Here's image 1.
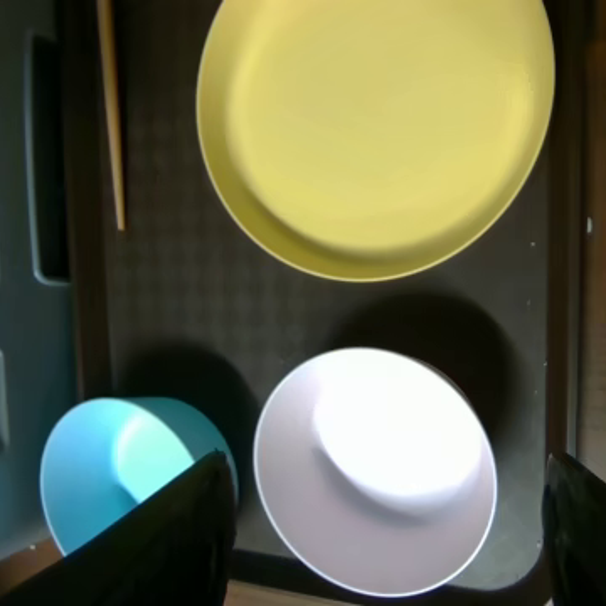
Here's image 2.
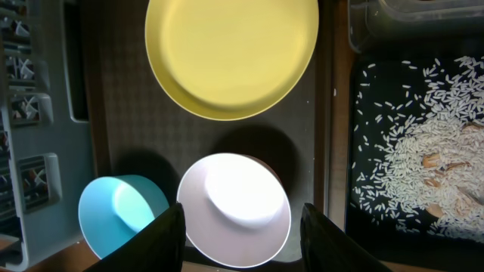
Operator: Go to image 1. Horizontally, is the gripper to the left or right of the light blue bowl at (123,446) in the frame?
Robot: right
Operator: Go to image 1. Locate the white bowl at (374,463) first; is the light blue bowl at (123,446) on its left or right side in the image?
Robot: left
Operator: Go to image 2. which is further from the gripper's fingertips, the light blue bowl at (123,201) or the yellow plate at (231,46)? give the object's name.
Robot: the light blue bowl
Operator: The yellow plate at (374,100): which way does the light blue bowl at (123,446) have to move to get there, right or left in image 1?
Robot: right
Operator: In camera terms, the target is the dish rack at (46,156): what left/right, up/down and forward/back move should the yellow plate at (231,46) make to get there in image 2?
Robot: 21.6 cm to the left, 12.0 cm down, 1.9 cm forward
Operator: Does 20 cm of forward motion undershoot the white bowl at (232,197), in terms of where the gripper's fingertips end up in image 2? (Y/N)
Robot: N
